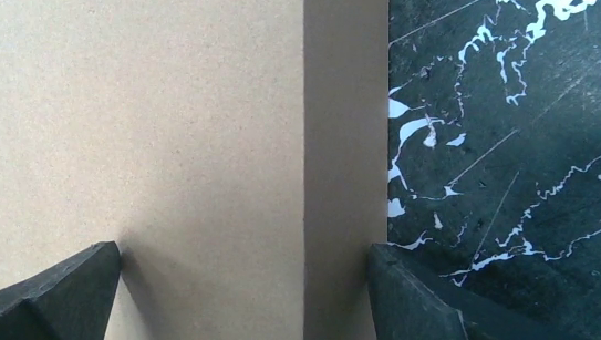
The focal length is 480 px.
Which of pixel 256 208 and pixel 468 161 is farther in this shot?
pixel 468 161

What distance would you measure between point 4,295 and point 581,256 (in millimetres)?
148

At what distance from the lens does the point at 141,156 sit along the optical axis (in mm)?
142

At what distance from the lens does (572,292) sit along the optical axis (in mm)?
141

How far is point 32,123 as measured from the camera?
0.169 m

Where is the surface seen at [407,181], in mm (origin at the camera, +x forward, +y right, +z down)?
(164, 36, 4)

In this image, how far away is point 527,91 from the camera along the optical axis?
14.6 centimetres

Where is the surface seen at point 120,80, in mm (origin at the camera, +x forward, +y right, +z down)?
(146, -56, -28)

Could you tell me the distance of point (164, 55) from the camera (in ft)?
0.451

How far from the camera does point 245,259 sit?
12.5 centimetres

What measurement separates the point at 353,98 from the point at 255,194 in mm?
43

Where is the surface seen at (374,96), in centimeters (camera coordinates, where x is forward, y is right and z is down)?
(15.7, 2.3, -2.3)

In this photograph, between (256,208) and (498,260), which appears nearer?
(256,208)

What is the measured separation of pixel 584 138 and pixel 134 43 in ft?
0.433

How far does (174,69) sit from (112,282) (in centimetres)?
6.5

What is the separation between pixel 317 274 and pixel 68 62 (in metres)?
0.109

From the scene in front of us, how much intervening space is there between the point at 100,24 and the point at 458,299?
13.0 cm

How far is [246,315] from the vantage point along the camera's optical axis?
0.408ft

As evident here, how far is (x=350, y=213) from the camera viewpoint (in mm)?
141

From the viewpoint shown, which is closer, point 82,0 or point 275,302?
point 275,302

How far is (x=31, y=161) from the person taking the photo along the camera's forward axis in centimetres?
17.0
